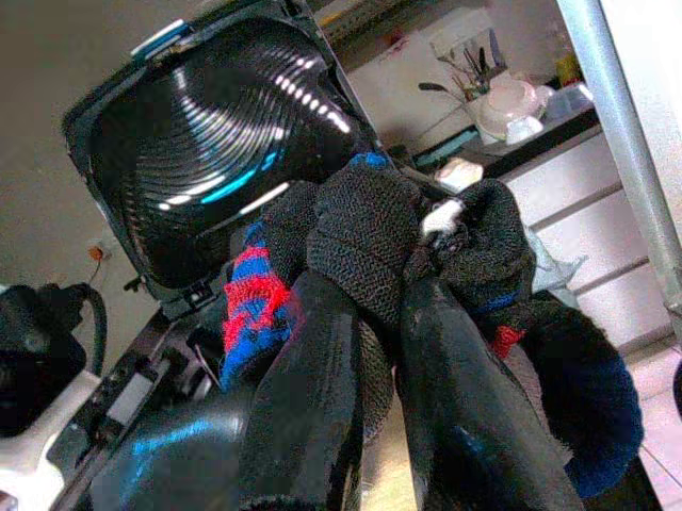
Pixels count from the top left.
distance from camera to point (374, 419)?
A: 7.9 cm B: 3.8 cm C: 0.8 cm D: 1.8 cm
A: 7.9 cm
Is the camera more than 4 cm away from point (273, 404)?
A: Yes B: No
A: Yes
Please report the distance between the lens and point (232, 330).
A: 20.8 cm B: 86.1 cm C: 42.3 cm D: 10.2 cm
D: 10.2 cm
